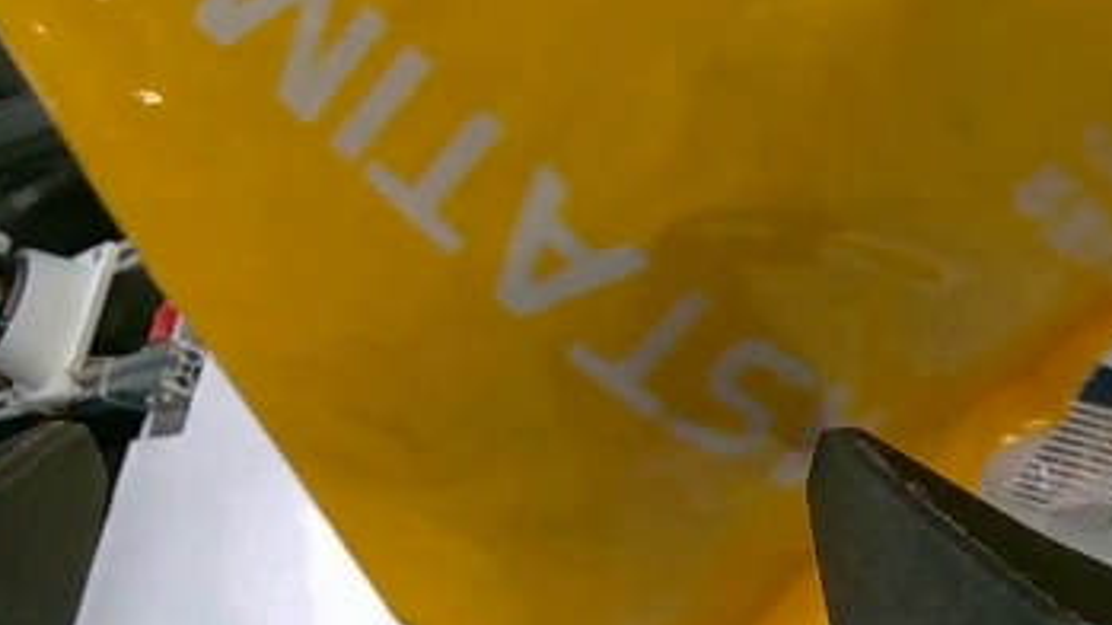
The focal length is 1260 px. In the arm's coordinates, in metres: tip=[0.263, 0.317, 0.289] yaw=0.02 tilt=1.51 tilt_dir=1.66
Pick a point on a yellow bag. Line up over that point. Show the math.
Yellow bag: pixel (651, 11)
Where the gripper would land: (523, 482)
Error right in the picture ≈ 0.038 m
Error up in the picture ≈ 0.043 m
Picture right, in the arm's axes = (cos(yaw), sin(yaw)) = (cos(0.02), sin(0.02)) = (1.000, 0.020)
Picture up, in the arm's axes = (-sin(yaw), cos(yaw)) = (-0.020, 1.000)
Move = error right * picture right + error up * picture up = 0.038 * (1.000, 0.020) + 0.043 * (-0.020, 1.000) = (0.037, 0.044) m
New position = tip + move = (0.263, 0.317) + (0.037, 0.044) = (0.300, 0.361) m
Distance to move = sqrt(0.037^2 + 0.044^2) = 0.057 m
Lined up already (within 0.02 m)? 0.057 >= 0.02, so no
